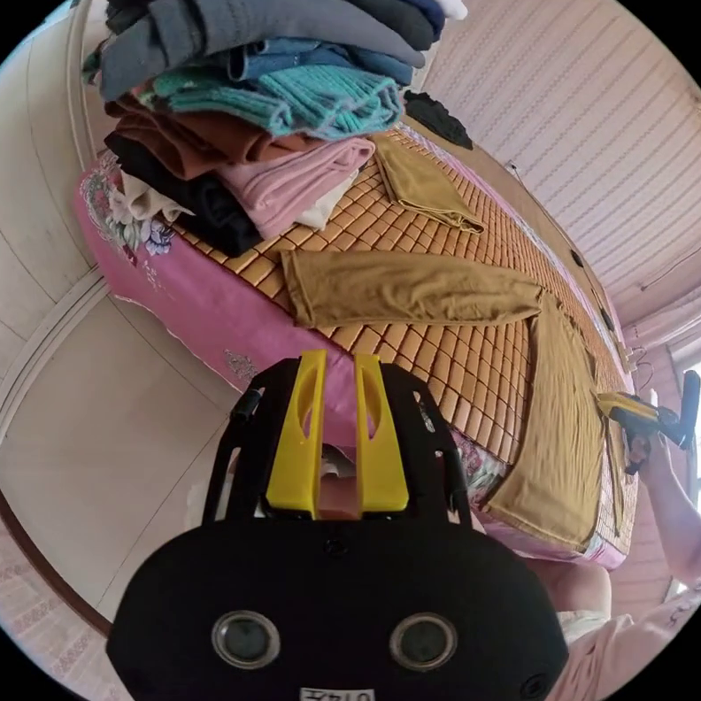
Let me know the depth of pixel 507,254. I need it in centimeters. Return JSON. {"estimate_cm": 55.2}
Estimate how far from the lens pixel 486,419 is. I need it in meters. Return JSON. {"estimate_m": 0.303}
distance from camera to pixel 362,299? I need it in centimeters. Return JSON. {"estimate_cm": 29.9}
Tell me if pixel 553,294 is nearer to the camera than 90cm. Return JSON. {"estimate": true}
